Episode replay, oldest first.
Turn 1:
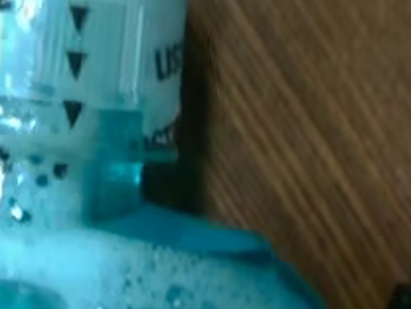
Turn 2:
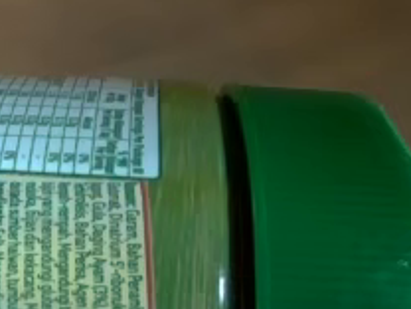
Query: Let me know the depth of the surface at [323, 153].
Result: It's roughly 8.6 cm from the lens.
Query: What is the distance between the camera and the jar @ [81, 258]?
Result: I'd say 7.2 cm.
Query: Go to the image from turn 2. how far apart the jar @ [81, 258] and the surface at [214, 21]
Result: Roughly 17.8 cm.
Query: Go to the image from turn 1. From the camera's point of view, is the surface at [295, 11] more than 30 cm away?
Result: No
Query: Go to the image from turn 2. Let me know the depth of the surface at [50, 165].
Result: Roughly 7.6 cm.
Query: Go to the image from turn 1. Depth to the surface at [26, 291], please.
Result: 6.5 cm or so.
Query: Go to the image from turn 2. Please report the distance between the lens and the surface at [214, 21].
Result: Roughly 23.8 cm from the viewpoint.
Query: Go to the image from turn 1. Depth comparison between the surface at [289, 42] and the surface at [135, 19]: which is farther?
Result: Looks like the surface at [289, 42].
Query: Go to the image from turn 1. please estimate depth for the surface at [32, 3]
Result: Approximately 7.0 cm.
